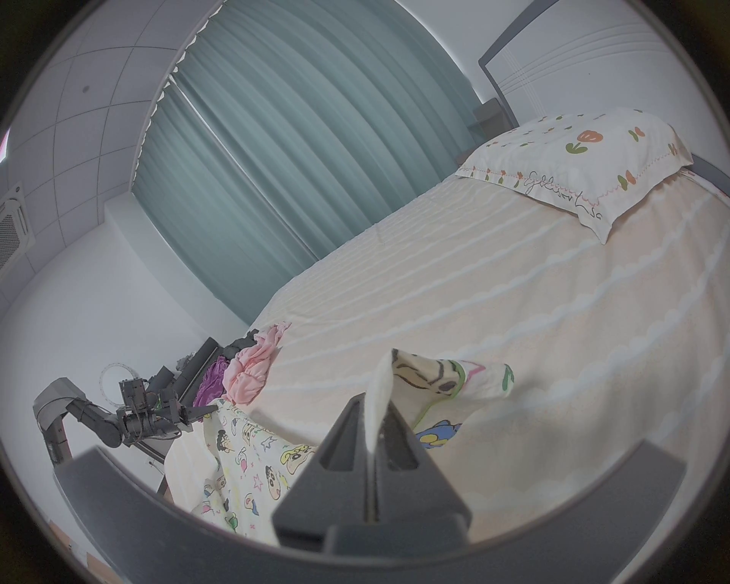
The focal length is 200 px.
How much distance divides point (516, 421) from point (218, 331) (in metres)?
2.870

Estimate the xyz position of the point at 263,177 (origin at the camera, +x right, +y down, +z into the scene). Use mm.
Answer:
(-804, -910, 1320)

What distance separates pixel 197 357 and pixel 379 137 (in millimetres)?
2811

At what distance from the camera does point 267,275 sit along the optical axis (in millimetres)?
1920

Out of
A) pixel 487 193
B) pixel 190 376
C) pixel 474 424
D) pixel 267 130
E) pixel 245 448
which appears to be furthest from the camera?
pixel 190 376

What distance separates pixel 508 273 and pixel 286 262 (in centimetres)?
182.1

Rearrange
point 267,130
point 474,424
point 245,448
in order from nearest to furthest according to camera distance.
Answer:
point 474,424 < point 245,448 < point 267,130

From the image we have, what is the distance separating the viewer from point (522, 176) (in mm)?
320

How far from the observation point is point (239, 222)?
5.216ft

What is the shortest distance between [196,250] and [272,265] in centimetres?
111.6

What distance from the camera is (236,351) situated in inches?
26.39

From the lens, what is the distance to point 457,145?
3.449 ft

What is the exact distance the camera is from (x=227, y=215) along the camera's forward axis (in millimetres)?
1556

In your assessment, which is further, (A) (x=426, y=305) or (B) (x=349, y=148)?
(B) (x=349, y=148)

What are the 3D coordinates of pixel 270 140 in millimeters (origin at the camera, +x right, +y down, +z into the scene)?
(-696, -1123, 1138)

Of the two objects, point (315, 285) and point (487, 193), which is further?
point (315, 285)

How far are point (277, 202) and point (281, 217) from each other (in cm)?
12.8

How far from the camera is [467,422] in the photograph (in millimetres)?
147

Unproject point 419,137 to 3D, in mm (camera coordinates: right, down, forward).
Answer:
(357, -1008, 1050)

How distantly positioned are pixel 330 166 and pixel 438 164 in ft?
2.428

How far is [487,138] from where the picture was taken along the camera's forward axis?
895 mm

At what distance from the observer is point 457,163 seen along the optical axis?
1.104 meters

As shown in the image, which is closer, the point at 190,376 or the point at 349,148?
the point at 349,148
